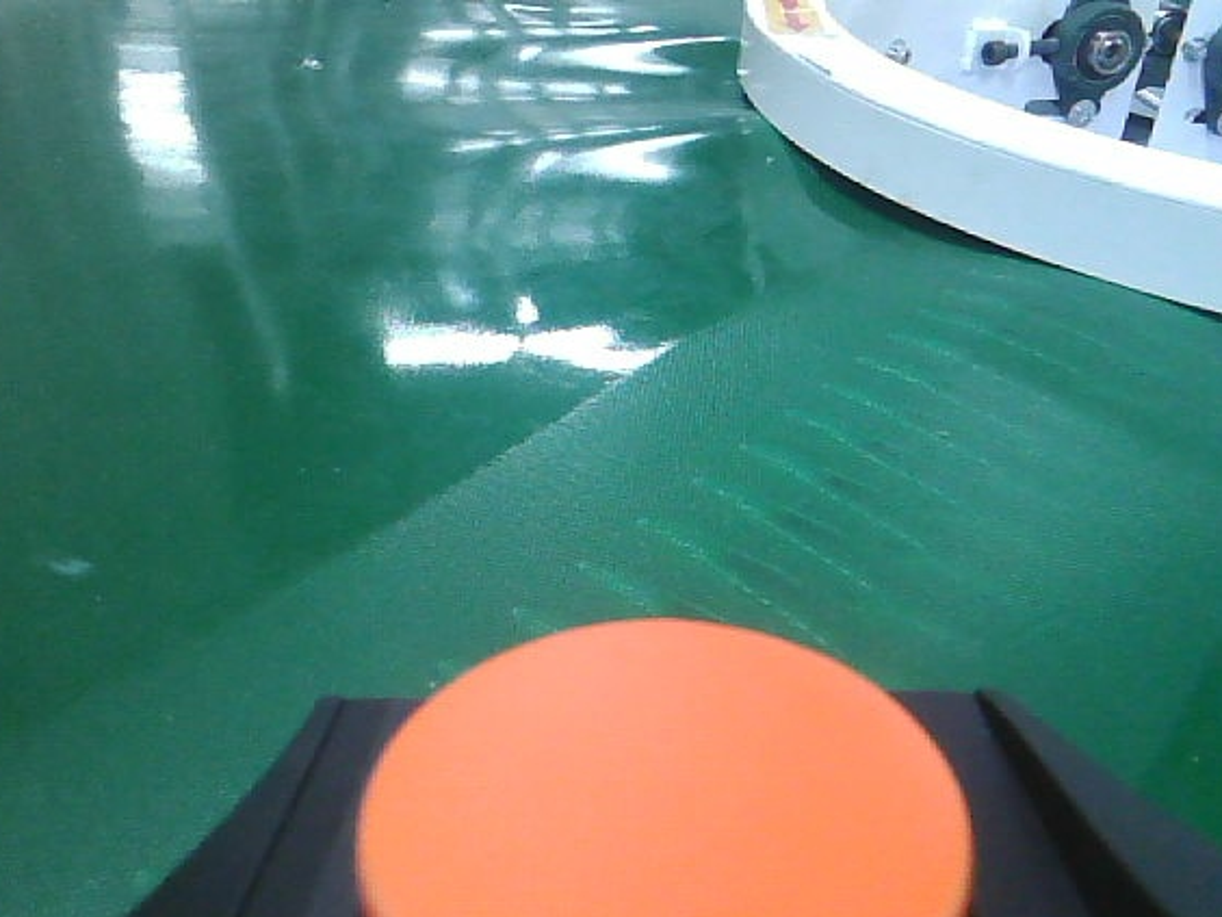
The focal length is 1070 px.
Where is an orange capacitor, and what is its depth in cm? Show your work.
Pixel: (657, 829)
Opposite edges: (360, 830), (969, 830)
Size in pixels = 969 - 360 = 609 px
Real size ~ 4.5 cm
Depth = focal length * real size / size in pixels = 1070 * 4.5 / 609 = 7.9 cm
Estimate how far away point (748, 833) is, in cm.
7.9
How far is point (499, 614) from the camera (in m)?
0.263
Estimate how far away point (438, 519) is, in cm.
30.3
